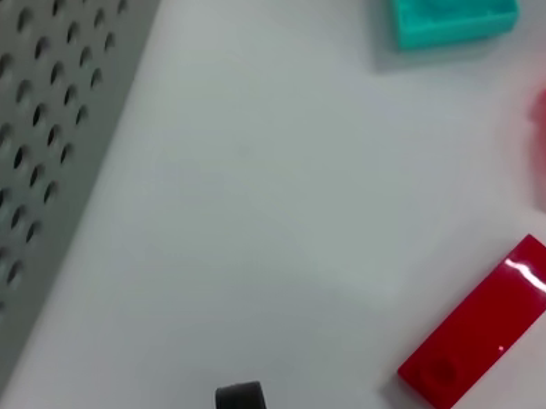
If I'm looking through this camera, how far away is the spot at (130, 341) (cm)? Reply in plain English.
The estimated depth of the spot at (130, 341) from the camera is 22.0 centimeters.

If I'm looking through this camera, how far away is the spot at (255, 358) (cm)? Reply in plain English.
The estimated depth of the spot at (255, 358) from the camera is 21.7 centimeters.

If I'm looking through this camera, how far away is the spot at (290, 119) (cm)? Reply in plain English.
The estimated depth of the spot at (290, 119) from the camera is 23.9 centimeters.

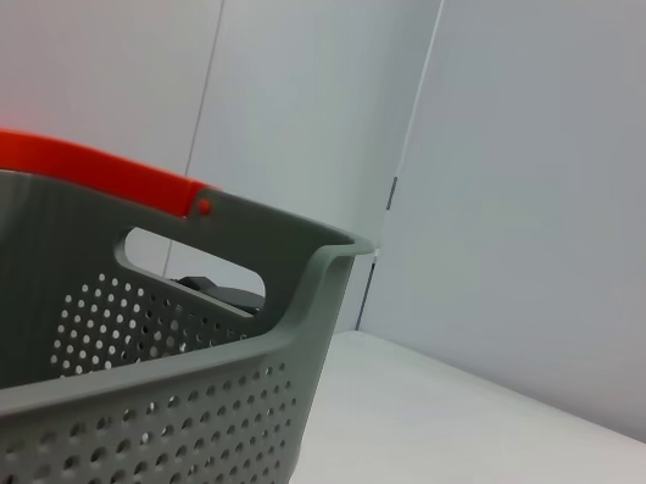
If I'm looking through this camera, how far away is the spot at (37, 328) (cm)? Reply in plain English.
The estimated depth of the spot at (37, 328) from the camera is 47.0 centimeters.

If I'm looking through this camera, how far away is the spot at (483, 122) (cm)? Reply in plain English.
The estimated depth of the spot at (483, 122) from the camera is 89.3 centimeters.

If I'm looking through this camera, how far away is the spot at (496, 387) (cm)? Reply in plain English.
The estimated depth of the spot at (496, 387) from the camera is 85.1 centimeters.

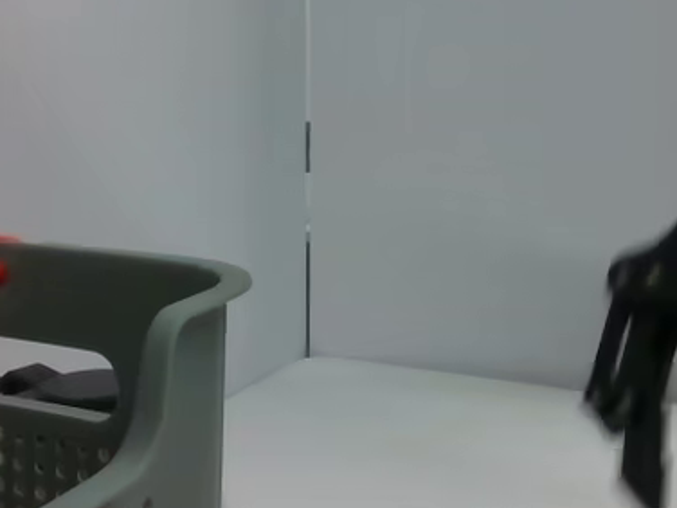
If I'm looking through this camera, how far away is the spot at (312, 155) (cm)? Reply in plain English.
The estimated depth of the spot at (312, 155) from the camera is 93.0 centimeters.

If I'm looking through this camera, how far away is the spot at (501, 308) (cm)? Reply in plain English.
The estimated depth of the spot at (501, 308) from the camera is 89.1 centimeters.

If I'm looking through this camera, how far away is the spot at (13, 58) (cm)? Reply in plain English.
The estimated depth of the spot at (13, 58) from the camera is 59.8 centimeters.

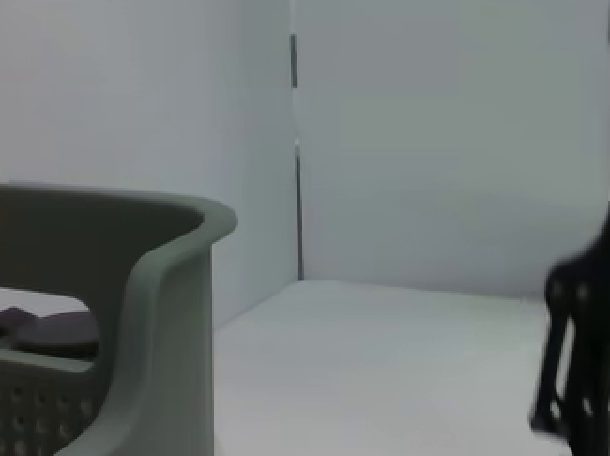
If I'm looking through this camera, how far away is the spot at (389, 438) (cm)? Reply in plain English.
The estimated depth of the spot at (389, 438) from the camera is 63.2 centimeters.

If I'm looking through this camera, how far away is the spot at (166, 323) (cm)? Reply in plain English.
The estimated depth of the spot at (166, 323) from the camera is 29.9 centimeters.

If I'm looking through this camera, how far away is the spot at (102, 167) (cm)? Reply in plain English.
The estimated depth of the spot at (102, 167) from the camera is 69.9 centimeters.

